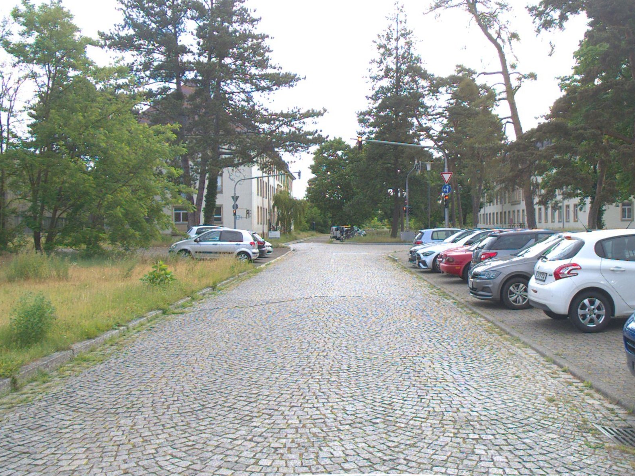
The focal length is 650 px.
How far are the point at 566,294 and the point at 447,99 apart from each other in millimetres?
58788

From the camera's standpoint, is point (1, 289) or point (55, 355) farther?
point (1, 289)

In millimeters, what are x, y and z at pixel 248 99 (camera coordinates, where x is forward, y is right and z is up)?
(49553, -5193, 10057)

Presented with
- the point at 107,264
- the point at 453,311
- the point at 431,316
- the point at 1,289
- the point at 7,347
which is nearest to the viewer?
the point at 7,347

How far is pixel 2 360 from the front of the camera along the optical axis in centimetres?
722

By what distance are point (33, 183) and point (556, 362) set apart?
78.1 feet

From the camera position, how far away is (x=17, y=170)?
23.6m

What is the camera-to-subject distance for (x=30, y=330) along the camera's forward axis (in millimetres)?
8179

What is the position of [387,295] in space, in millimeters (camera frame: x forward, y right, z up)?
(15026, 1630, -1259)

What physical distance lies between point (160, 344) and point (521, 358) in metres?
4.76

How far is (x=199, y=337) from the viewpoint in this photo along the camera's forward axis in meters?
9.54

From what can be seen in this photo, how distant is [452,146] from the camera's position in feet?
198

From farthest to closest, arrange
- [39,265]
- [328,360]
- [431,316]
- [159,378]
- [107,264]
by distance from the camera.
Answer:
[107,264]
[39,265]
[431,316]
[328,360]
[159,378]

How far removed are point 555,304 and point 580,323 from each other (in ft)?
1.47

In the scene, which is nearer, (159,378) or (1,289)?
(159,378)

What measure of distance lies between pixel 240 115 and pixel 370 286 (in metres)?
31.1

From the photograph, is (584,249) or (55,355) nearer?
(55,355)

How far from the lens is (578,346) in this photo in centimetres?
853

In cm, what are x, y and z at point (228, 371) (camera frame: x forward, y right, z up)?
(699, -95, -136)

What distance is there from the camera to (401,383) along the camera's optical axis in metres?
6.39

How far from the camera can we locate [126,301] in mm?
12374

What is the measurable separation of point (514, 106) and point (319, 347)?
41197 mm

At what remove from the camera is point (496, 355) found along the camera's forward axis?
7843 millimetres
